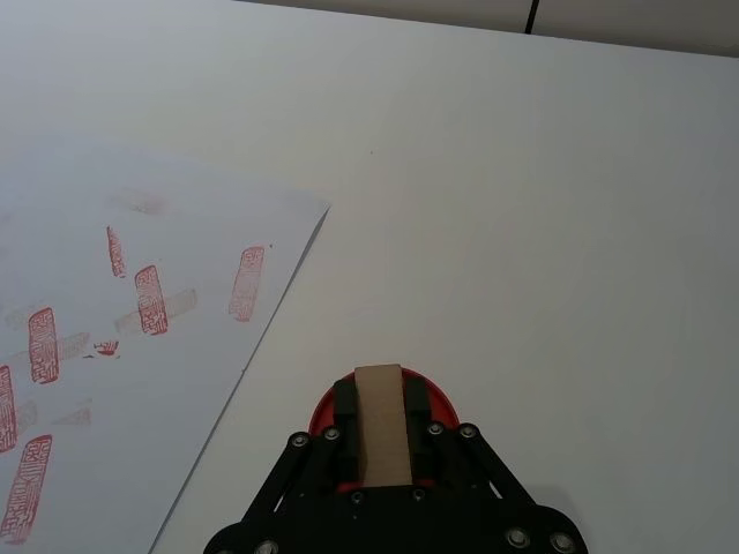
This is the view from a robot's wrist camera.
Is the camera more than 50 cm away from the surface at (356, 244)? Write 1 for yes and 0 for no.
0
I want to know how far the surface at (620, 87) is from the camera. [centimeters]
28.5 cm, roughly.
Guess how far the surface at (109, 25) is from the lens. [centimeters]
I'd estimate 34.4 cm.
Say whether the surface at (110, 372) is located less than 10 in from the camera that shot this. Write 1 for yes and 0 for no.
1
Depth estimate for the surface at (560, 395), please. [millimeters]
It's about 202 mm away.
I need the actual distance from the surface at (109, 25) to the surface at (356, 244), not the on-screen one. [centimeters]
roughly 27.8 cm
